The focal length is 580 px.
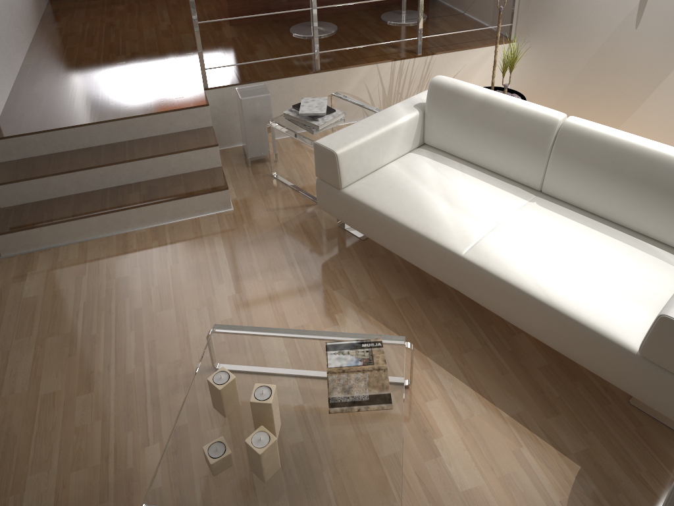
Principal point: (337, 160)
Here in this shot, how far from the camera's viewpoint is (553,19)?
12.6ft

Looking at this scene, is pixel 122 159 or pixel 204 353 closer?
pixel 204 353

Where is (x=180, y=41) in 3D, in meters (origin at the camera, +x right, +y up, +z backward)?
(-1.23, 0.93, -4.54)

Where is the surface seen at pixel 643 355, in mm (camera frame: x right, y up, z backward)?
(980, -622, -1843)

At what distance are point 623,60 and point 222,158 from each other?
252 cm

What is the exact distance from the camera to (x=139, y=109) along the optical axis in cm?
346

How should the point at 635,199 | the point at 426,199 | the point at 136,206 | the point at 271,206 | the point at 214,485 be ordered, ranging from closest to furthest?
1. the point at 214,485
2. the point at 635,199
3. the point at 426,199
4. the point at 136,206
5. the point at 271,206

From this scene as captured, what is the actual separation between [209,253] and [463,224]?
132 centimetres

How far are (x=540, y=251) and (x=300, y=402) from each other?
109cm

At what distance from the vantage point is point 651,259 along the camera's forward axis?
2215 mm

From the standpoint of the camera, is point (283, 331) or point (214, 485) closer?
point (214, 485)

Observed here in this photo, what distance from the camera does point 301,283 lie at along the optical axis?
275 cm

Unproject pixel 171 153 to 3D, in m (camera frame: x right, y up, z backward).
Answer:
(-0.95, 0.04, -3.30)

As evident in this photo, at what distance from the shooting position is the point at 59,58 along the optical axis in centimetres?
429

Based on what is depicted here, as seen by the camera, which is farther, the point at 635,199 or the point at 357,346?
the point at 635,199

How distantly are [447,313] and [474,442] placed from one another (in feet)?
2.01

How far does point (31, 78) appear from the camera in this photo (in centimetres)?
396

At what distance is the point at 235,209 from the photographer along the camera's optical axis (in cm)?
331

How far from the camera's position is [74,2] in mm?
5727

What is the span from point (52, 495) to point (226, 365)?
683mm

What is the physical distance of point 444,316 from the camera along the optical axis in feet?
8.32

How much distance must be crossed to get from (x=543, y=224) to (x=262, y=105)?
1832mm

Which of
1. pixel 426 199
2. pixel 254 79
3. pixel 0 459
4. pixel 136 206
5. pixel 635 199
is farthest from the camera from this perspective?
pixel 254 79
